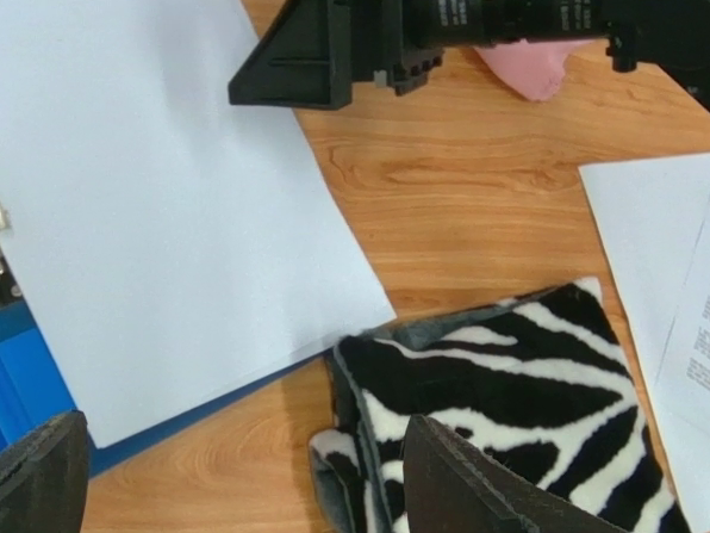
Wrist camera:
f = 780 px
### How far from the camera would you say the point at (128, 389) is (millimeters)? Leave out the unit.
440

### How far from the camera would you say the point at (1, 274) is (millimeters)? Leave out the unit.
428

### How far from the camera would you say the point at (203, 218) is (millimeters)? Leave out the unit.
494

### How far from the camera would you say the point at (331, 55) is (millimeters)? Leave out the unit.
409

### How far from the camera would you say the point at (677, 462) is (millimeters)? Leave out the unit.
611

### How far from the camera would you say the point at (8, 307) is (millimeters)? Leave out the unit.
424

